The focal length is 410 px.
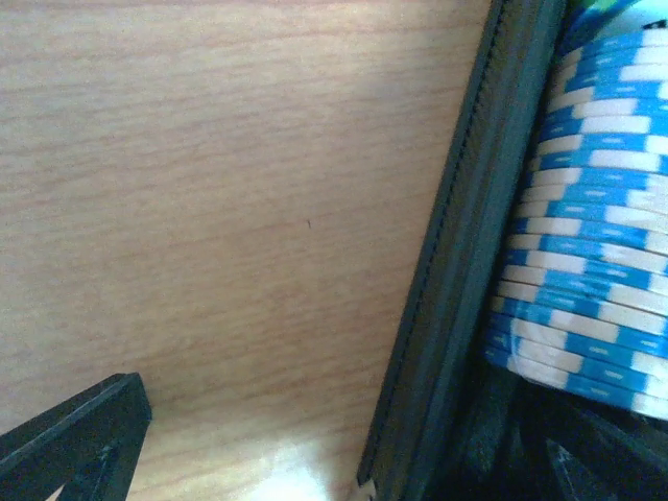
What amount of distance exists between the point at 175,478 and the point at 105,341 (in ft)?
0.12

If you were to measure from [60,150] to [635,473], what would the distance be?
5.03 inches

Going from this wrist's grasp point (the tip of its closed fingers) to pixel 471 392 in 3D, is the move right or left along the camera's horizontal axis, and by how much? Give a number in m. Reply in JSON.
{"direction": "right", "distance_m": 0.034}

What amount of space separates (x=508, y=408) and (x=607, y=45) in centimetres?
8.4

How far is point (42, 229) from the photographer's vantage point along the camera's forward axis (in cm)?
9.4

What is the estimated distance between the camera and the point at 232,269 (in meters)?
0.10

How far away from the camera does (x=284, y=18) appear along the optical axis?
0.10m

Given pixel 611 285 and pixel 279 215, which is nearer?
pixel 611 285

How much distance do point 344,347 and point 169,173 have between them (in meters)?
0.06

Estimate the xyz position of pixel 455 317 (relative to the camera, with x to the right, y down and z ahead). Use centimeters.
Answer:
(2.6, 1.3, 8.3)

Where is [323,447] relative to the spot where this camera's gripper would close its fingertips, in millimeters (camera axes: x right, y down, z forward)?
(-3, 16, 9)

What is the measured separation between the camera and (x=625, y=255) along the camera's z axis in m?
0.07

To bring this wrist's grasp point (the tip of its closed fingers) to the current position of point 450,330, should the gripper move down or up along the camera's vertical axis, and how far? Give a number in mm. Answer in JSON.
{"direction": "up", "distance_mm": 19}

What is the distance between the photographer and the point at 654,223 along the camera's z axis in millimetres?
70

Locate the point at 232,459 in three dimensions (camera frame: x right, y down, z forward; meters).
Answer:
(-0.024, 0.052, 0.101)

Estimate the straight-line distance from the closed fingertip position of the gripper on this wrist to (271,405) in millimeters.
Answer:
17

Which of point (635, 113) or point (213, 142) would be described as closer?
point (635, 113)

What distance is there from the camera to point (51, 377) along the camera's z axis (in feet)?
0.31

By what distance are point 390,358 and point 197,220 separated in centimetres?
6.0

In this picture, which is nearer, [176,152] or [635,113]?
[635,113]

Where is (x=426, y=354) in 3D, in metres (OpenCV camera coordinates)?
(0.021, 0.022, 0.087)

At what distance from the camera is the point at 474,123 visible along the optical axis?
0.330 ft

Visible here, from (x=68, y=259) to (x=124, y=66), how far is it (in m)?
0.05

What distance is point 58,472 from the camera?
6.7cm

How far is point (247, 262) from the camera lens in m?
0.10
